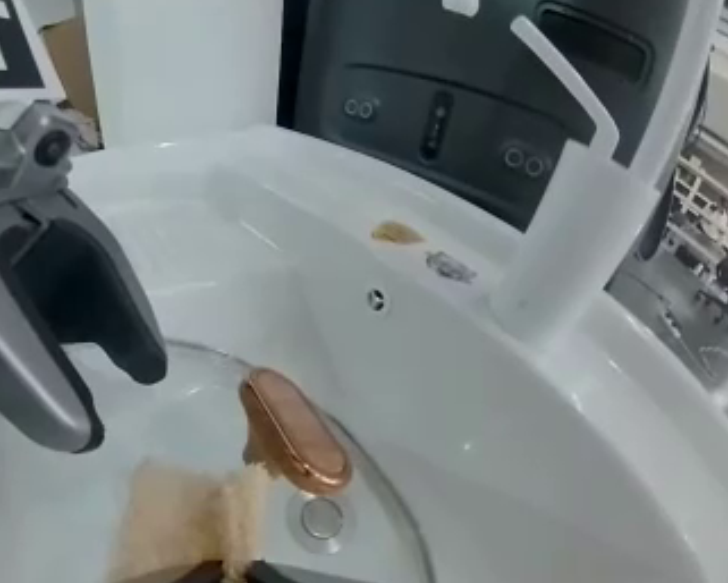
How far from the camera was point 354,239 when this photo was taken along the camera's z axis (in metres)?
0.30

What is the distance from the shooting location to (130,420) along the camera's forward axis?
0.774 feet

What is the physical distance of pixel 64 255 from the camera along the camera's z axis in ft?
0.43

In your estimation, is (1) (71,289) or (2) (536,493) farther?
(2) (536,493)

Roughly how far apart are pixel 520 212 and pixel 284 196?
0.993 feet

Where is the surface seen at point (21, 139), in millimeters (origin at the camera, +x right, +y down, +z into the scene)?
(-125, -74, 93)

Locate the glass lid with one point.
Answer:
(14,529)

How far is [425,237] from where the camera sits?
0.32m

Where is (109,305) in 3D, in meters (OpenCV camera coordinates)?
(-0.127, 0.000, 0.144)

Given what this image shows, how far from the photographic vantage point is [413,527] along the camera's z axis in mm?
254

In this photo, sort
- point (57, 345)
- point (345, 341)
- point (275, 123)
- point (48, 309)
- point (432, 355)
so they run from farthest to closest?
point (275, 123) > point (345, 341) > point (432, 355) > point (48, 309) > point (57, 345)

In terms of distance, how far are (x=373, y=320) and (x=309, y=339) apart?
79 mm

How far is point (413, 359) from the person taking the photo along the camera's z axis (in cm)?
26.9

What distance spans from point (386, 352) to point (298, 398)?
0.438ft

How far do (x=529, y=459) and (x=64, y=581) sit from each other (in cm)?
34.3

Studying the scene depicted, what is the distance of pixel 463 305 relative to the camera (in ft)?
0.81

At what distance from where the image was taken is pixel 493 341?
9.02 inches

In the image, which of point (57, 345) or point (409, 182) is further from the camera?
point (409, 182)
